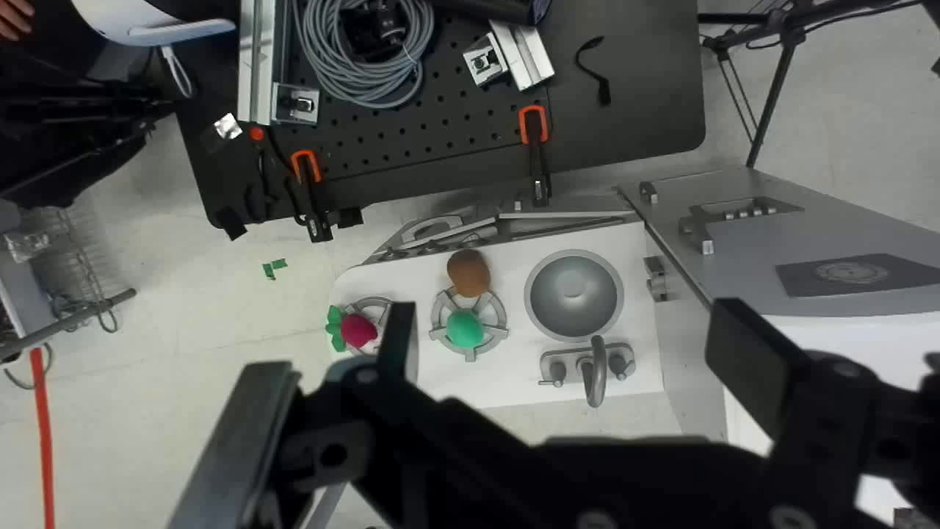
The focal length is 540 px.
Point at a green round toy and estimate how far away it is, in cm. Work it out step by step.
Position in the image: (465, 328)
Edge pixels: (464, 310), (464, 347)
Size in the image = 347 - 310 = 37 px
Real size: about 6.0 cm
Depth = focal length * real size / size in the image = 540 * 6.0 / 37 = 87.6 cm
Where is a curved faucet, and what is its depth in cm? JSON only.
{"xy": [592, 372], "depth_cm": 85.9}
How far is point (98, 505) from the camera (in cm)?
189.6
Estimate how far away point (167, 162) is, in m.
1.479
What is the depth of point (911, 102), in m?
1.117
